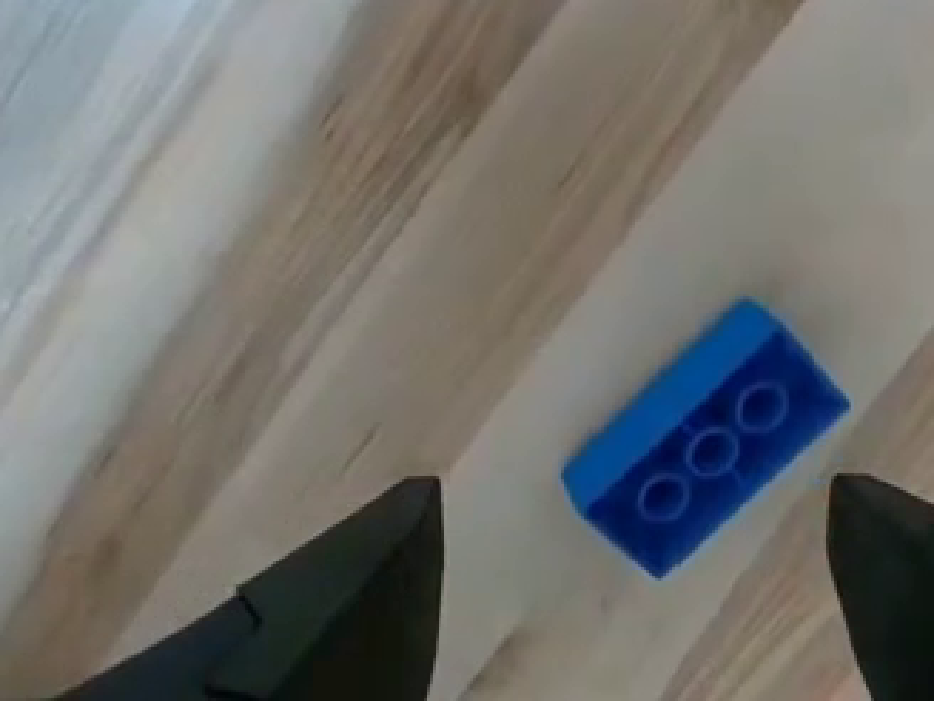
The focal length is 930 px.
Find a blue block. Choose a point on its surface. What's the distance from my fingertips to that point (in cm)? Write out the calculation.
Where the fingertips would meet: pixel (635, 523), depth ≈ 11.0 cm
Blue block: pixel (727, 414), depth ≈ 21.5 cm
Ahead = object depth - fingertip depth = 21.5 - 11.0 = 10.5 cm
Right of the fingertips ≈ 3.1 cm
Down from the fingertips ≈ -0.7 cm
Distance = √(ahead² + right² + down²) = √(10.5² + 3.1² + (-0.7)²) = 11.0 cm
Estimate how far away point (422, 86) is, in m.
0.191
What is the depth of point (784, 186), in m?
0.219
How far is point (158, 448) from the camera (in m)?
0.209
